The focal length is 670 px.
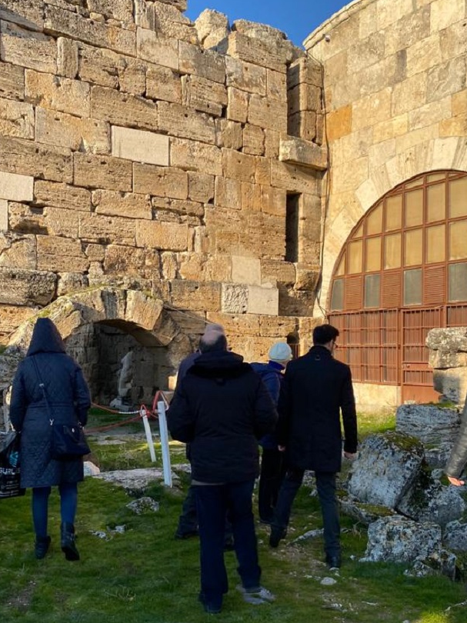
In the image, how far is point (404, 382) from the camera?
1021 cm

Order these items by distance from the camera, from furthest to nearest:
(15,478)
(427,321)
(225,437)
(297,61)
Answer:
1. (297,61)
2. (427,321)
3. (15,478)
4. (225,437)

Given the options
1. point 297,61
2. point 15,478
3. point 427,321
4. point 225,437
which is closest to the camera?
point 225,437

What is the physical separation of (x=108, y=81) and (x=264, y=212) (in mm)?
3100

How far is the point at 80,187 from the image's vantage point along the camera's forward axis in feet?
31.4

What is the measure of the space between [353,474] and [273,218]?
611 centimetres

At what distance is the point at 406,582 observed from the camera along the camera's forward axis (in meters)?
4.11

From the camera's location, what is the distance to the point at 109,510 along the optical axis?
5631 millimetres

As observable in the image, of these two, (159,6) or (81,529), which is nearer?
(81,529)

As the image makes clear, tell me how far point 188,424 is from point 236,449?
0.33m

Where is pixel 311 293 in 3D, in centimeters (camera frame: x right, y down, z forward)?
(136, -31, 1169)

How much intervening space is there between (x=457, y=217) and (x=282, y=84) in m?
3.89

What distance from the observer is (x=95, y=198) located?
9675 millimetres

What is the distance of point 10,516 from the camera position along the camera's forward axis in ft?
17.7

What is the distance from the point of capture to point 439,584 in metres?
4.04

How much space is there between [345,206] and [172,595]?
8.60m

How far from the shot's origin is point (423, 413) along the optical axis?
7.83 metres

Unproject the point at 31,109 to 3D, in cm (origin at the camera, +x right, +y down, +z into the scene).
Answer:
(-274, -273, 935)

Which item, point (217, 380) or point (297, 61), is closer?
point (217, 380)

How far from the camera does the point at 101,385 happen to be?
14.8 m

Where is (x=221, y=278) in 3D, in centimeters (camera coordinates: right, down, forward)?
(-19, -51, 1056)

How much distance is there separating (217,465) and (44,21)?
7883 millimetres
